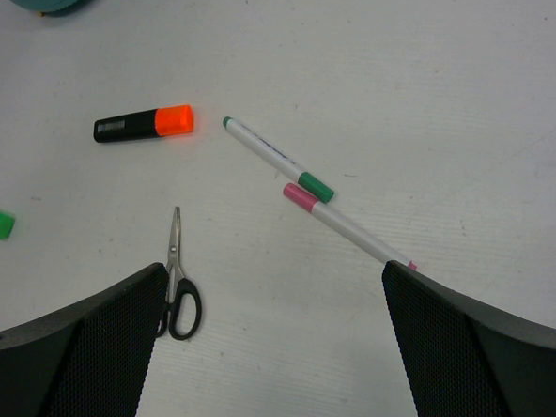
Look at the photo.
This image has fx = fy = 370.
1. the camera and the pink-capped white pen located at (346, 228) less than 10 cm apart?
no
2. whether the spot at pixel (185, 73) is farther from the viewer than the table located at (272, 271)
yes
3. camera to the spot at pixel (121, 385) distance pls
10.5 cm
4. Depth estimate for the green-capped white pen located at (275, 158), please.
32.4 cm
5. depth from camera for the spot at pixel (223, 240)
32.4 cm
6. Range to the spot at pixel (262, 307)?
30.3 cm
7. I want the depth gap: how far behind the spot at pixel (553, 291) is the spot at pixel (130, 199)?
9.8 cm
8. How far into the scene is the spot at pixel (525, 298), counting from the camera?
26.0 cm
